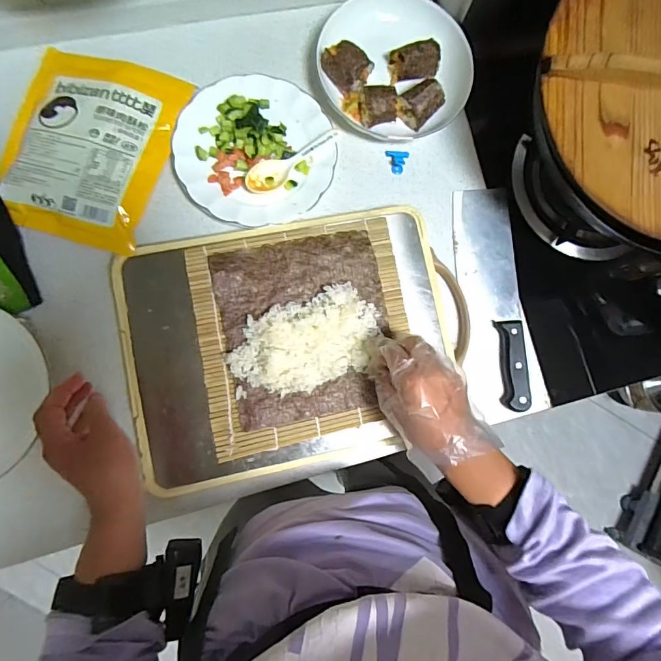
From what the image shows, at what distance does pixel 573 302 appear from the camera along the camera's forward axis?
2.285ft

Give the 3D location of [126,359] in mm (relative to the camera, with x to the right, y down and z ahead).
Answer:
(-226, 32, 484)

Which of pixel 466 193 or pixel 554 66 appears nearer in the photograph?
pixel 554 66

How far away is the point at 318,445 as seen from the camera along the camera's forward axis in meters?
0.492

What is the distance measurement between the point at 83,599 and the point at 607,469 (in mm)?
1500

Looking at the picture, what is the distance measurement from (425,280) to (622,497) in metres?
1.286

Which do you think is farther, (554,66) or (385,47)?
(385,47)

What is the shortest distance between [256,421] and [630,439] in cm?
139.8

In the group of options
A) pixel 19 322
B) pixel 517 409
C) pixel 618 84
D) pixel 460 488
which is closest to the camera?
pixel 460 488

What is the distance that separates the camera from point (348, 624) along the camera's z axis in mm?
279

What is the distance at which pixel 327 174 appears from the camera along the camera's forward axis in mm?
532

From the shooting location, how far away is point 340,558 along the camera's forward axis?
34.9cm

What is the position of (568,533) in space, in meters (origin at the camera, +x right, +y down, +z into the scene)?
(0.187, 0.159, 0.338)

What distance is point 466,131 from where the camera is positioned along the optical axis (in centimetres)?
57.5

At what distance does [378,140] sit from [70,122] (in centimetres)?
36.6

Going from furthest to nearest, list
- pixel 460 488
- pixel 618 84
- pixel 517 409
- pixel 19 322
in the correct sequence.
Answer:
pixel 517 409, pixel 19 322, pixel 618 84, pixel 460 488

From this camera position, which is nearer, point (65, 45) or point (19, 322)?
point (19, 322)

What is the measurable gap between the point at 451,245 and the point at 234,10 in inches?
16.12

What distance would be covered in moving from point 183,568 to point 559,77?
22.14 inches

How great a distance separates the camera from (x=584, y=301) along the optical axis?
2.342 feet

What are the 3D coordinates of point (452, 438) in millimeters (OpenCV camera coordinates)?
(106, 94, 374)

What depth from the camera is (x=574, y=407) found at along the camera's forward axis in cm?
139.6

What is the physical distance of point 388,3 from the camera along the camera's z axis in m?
0.521
